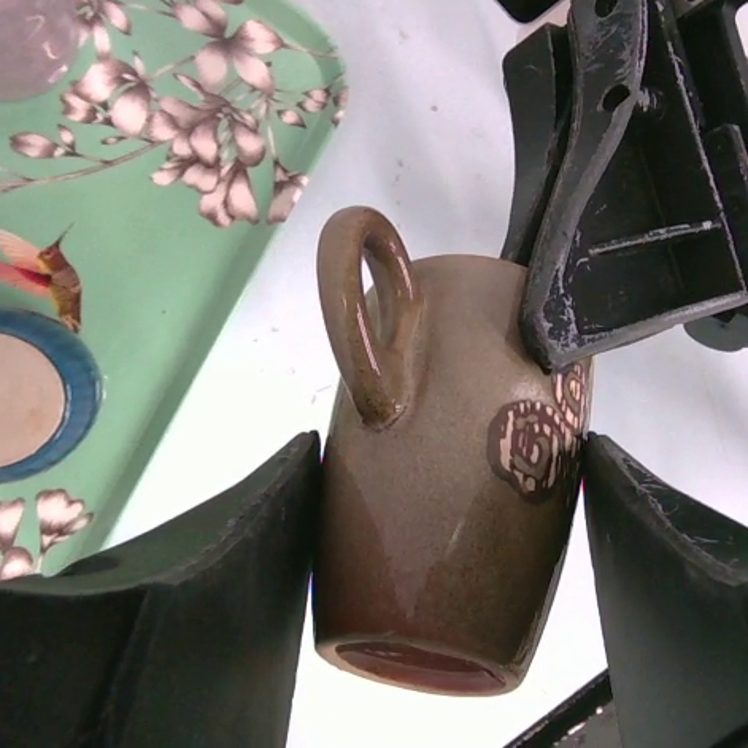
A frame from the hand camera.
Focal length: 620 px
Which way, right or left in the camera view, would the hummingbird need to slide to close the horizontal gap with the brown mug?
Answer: right
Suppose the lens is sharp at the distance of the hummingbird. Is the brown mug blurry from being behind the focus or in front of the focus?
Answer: in front of the focus
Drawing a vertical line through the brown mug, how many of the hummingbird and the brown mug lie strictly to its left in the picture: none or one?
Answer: one
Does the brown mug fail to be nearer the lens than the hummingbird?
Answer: no
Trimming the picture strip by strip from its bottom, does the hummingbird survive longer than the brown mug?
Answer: yes
